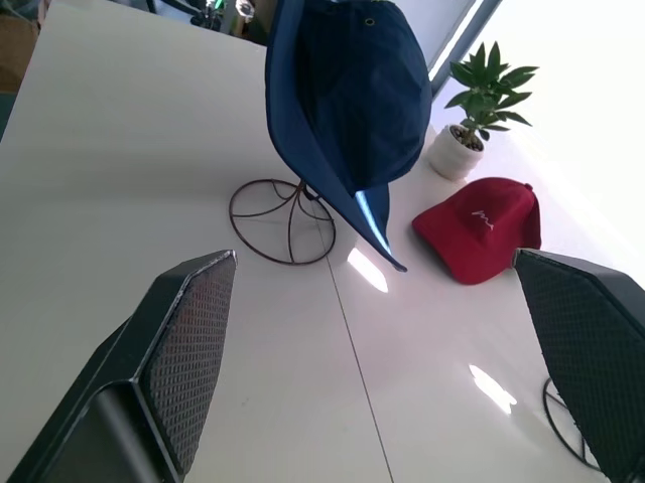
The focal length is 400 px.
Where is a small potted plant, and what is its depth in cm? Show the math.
Pixel: (474, 117)
Edge pixels: (467, 174), (500, 60)
Apparent span = √((500 − 467)² + (174 − 60)²) = 119 px
Actual span ≈ 22.9 cm
Distance = focal length × actual span ÷ apparent span = 400 × 22.9 ÷ 119 = 77.0 cm
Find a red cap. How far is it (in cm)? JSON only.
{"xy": [478, 226], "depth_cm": 67.7}
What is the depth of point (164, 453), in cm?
6.6
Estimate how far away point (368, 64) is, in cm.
35.2
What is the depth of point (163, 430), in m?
0.064
